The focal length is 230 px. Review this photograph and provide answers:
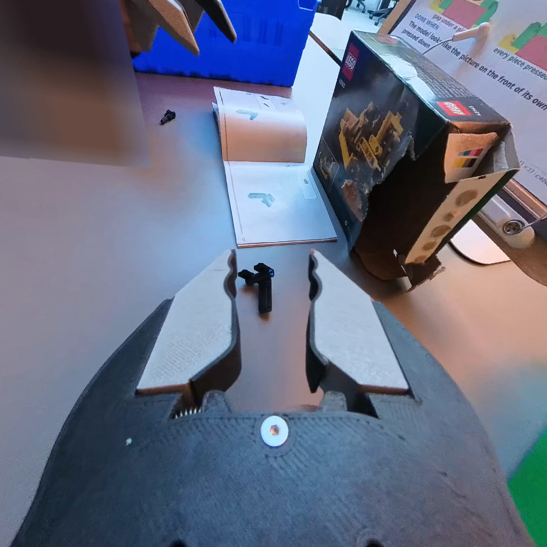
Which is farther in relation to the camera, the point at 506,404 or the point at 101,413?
the point at 506,404

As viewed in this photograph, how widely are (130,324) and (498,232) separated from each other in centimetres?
28.7

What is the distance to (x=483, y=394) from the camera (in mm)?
177

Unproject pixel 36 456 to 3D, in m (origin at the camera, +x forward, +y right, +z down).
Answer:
(0.118, -0.122, 0.094)

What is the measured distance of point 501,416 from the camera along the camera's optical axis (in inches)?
6.73

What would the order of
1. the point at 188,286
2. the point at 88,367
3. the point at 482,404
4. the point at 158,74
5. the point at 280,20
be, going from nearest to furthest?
the point at 188,286, the point at 88,367, the point at 482,404, the point at 280,20, the point at 158,74

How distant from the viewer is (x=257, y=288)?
18.9cm

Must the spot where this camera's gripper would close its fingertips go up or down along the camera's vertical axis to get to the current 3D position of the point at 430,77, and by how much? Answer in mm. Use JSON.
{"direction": "up", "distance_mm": 111}

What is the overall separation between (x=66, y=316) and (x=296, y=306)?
0.161 metres

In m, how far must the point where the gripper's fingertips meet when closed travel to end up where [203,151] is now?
0.189

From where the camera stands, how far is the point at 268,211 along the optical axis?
0.234 m

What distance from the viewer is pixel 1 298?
15.2 cm

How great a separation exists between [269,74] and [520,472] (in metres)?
0.527

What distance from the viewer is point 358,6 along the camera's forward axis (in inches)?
152.19

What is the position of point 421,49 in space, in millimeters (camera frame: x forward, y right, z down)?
(232, 149, -226)

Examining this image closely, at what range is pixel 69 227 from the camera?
0.615ft

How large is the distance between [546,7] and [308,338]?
0.311 meters

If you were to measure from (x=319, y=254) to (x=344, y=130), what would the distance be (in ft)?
0.517

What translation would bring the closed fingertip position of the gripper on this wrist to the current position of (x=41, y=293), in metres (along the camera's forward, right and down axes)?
(0.005, -0.159, 0.028)

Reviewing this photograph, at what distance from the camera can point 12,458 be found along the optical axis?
116 mm

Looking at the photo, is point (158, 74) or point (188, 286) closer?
point (188, 286)

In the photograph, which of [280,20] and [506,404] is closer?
[506,404]

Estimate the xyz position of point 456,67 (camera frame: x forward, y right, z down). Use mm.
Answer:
(212, 169, -190)

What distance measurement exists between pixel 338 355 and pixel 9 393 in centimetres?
18.2

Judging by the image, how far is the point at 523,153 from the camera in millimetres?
181

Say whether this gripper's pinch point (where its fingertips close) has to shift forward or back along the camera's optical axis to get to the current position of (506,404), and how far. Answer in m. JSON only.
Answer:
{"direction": "forward", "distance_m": 0.023}

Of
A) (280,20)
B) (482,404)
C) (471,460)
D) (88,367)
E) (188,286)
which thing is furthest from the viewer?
(280,20)
